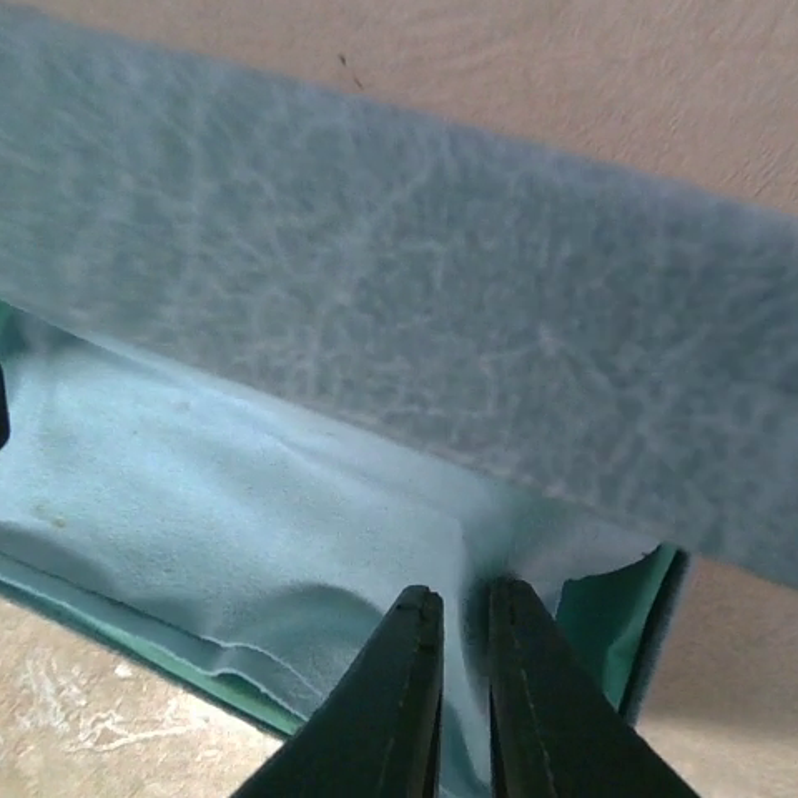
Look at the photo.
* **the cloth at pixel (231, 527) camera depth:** 12 cm.
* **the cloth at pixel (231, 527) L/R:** Left.
